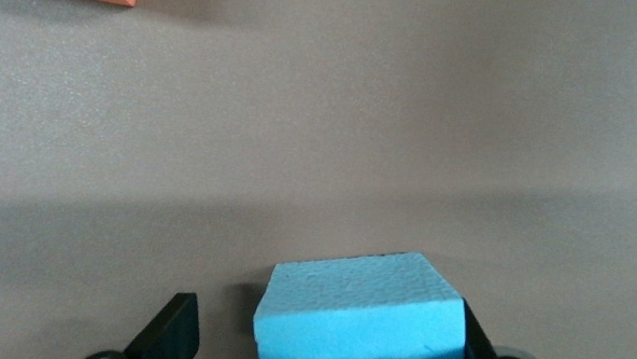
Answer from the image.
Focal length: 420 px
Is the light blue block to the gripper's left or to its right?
right
